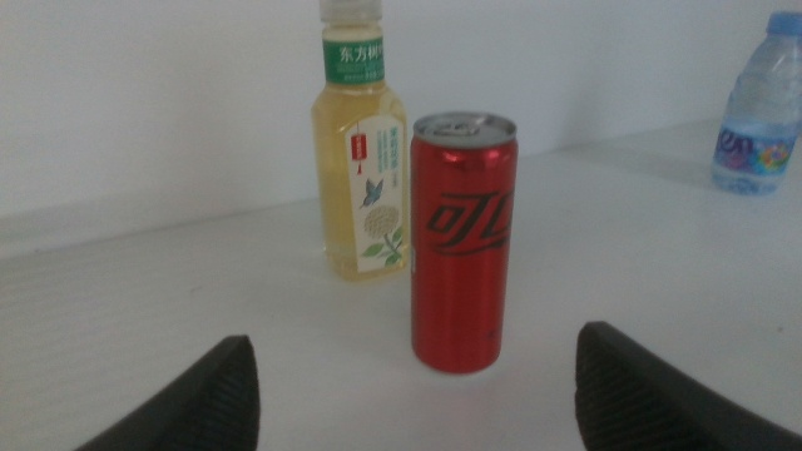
1. Before I go further, how long is the red can, in mm? Leave out the unit.
149
2. The red can — how wide is it in reality, in mm? Leave out the unit.
50
3. what depth is the red can at
Answer in mm. Leave out the unit.
273
